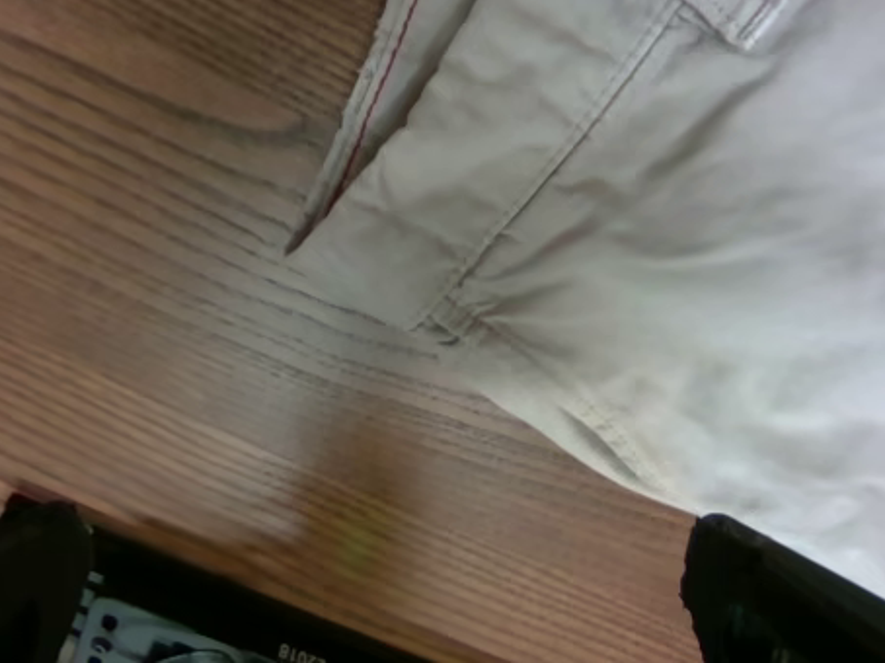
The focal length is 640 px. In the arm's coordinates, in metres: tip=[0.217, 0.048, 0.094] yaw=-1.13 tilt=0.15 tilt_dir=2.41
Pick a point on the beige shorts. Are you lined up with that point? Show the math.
Beige shorts: at (673, 213)
Spot straight below the gripper: (435, 253)
Gap right in the image: about 0.064 m
Gap up in the image: about 0.018 m
Image right, in the arm's axes = (cos(yaw), sin(yaw)) = (cos(-1.13), sin(-1.13)) = (0.427, -0.904)
Image up, in the arm's axes = (-sin(yaw), cos(yaw)) = (0.904, 0.427)
Move = gap right * image right + gap up * image up = 0.064 * (0.427, -0.904) + 0.018 * (0.904, 0.427) = (0.044, -0.050) m
Target = tip + move = (0.217, 0.048) + (0.044, -0.050) = (0.261, -0.002) m
Length of the move = sqrt(0.044^2 + (-0.050)^2) = 0.067 m
Lined up (within 0.02 m)? 0.067 >= 0.02, so no
